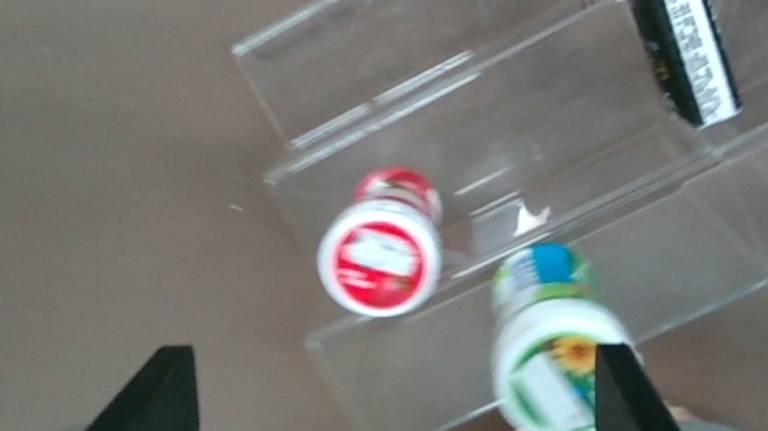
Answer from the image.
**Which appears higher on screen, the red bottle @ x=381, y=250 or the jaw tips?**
The red bottle @ x=381, y=250

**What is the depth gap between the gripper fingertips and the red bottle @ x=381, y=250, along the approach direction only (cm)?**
16.3 cm

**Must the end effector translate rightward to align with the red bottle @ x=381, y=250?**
Nope

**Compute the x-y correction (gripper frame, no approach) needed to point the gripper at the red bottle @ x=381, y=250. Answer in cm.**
Left: 1.9 cm and down: 3.1 cm

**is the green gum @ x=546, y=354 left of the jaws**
Nope

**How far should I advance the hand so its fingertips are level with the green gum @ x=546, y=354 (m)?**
0.099 m

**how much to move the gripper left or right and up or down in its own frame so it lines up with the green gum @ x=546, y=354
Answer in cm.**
Right: 5.0 cm and down: 5.1 cm

